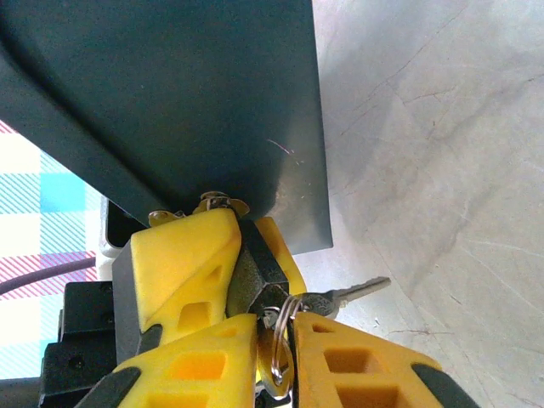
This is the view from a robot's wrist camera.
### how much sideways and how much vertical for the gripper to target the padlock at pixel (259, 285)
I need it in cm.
left: 0.4cm; up: 1.3cm

